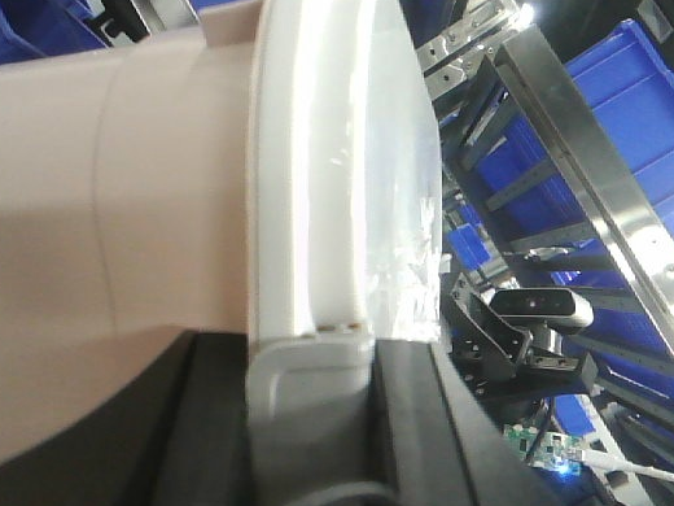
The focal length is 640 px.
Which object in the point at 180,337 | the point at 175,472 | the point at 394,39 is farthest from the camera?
the point at 394,39

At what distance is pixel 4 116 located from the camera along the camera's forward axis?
129mm

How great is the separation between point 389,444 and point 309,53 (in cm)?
5.8

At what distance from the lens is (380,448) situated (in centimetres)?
8.4

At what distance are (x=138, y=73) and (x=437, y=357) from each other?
80mm

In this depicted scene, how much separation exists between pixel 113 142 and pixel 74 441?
0.059m

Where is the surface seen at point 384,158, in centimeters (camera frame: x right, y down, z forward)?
(0.9, -1.9, 12.9)

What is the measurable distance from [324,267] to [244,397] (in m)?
0.021

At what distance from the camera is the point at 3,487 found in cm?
6.4

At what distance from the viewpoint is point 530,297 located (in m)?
0.477

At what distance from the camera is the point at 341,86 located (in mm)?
98

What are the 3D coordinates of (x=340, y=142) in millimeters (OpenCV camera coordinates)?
(0, -17, 96)

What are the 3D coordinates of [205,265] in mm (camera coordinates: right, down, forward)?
(-22, 2, 108)

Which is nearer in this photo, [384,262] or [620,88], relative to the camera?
[384,262]

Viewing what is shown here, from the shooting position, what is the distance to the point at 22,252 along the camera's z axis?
118 millimetres

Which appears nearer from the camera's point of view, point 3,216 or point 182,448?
point 182,448

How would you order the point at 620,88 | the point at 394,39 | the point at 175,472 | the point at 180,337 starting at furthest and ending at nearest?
1. the point at 620,88
2. the point at 394,39
3. the point at 180,337
4. the point at 175,472

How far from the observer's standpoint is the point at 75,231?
0.114m

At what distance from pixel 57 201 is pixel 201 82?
0.034 meters

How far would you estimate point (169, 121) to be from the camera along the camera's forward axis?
0.113 m

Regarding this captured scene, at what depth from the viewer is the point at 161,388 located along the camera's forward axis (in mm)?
88

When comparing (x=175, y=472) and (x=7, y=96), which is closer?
(x=175, y=472)

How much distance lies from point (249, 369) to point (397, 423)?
2.2 cm
